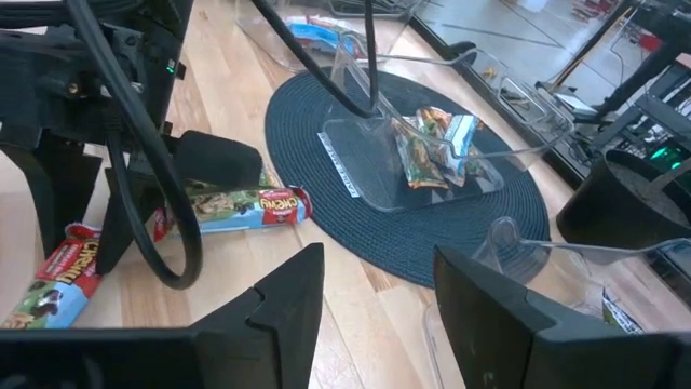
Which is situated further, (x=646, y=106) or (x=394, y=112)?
(x=646, y=106)

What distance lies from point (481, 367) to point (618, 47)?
13.888 ft

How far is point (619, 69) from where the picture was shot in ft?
10.562

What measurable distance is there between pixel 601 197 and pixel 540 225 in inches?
2.87

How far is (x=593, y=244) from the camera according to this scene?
41.2 centimetres

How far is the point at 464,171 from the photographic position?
353 millimetres

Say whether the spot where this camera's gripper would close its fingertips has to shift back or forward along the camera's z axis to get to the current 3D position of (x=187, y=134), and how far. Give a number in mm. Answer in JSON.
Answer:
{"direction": "forward", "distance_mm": 88}

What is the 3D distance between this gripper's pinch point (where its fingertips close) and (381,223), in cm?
23.8

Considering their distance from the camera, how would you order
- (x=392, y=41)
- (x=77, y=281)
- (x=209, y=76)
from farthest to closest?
(x=392, y=41), (x=209, y=76), (x=77, y=281)

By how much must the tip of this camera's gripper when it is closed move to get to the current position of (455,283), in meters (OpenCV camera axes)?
(0.017, 0.003, -0.022)

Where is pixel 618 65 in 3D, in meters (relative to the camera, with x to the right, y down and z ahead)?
(2.526, -1.225, 3.223)

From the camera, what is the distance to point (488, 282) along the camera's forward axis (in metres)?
0.077

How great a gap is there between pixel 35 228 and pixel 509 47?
4460 millimetres

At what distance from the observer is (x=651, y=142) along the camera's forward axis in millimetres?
2525

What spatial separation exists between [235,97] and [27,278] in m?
0.260

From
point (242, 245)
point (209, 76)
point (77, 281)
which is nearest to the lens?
point (77, 281)

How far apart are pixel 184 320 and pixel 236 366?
0.215 meters

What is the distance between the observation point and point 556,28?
4.133m

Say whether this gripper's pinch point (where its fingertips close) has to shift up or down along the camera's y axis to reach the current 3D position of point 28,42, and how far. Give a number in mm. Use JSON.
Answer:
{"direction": "up", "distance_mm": 84}

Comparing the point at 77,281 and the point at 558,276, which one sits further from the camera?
the point at 558,276

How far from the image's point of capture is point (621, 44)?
317.5 cm

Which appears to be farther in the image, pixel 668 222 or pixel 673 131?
pixel 673 131

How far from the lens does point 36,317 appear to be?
0.186 m

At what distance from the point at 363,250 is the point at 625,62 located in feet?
13.137

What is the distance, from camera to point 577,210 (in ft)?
1.400

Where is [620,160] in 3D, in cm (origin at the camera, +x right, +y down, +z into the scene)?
(33.8, -4.5, 42.8)

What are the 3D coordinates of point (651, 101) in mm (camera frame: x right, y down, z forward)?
(2216, -698, 2518)
